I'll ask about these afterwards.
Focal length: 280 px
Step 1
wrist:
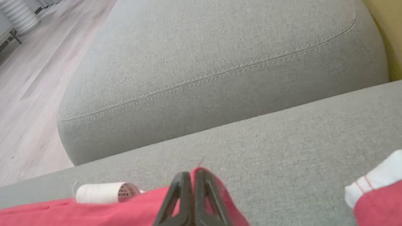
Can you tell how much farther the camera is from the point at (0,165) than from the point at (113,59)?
64.3 cm
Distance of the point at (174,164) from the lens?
25.4 cm
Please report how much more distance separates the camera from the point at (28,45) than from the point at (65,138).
201.7 cm
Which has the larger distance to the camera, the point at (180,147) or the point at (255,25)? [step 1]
the point at (255,25)
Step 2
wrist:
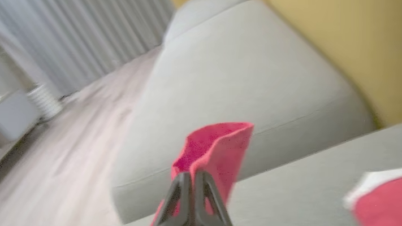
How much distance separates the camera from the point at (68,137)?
227.1 cm
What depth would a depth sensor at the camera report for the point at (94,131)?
207.1 cm
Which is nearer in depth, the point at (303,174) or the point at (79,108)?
the point at (303,174)
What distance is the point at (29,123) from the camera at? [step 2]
266.7 cm
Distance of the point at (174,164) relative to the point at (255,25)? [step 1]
26.1 cm
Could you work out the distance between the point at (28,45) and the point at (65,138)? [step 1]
247.8 cm
